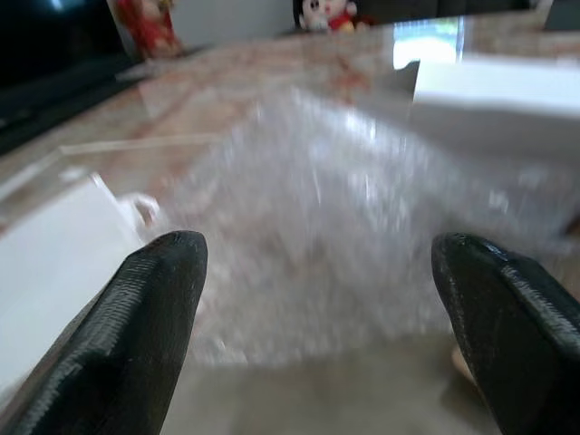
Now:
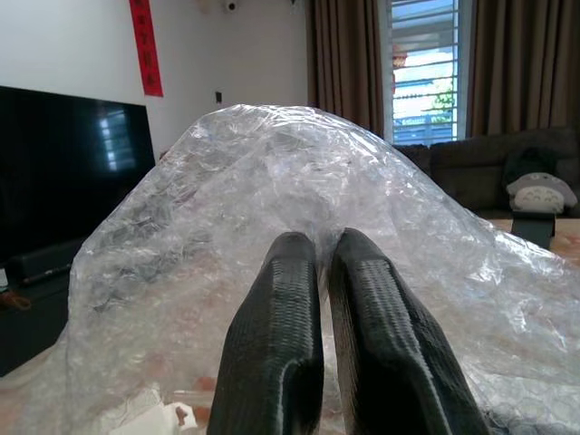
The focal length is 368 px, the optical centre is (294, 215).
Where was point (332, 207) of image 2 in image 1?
moved
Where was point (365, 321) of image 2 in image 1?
on the gripper
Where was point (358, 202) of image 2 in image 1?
moved
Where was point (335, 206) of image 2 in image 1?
moved
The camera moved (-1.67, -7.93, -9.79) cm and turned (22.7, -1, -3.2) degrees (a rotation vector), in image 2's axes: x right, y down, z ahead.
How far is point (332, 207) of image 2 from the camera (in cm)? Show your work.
Same point in image 1: it moved, so can't triangulate
Estimated depth ≈ 10.6 cm
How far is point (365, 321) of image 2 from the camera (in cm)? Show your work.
Same point in image 1: it moves with the camera, so can't triangulate
Estimated depth ≈ 6.2 cm
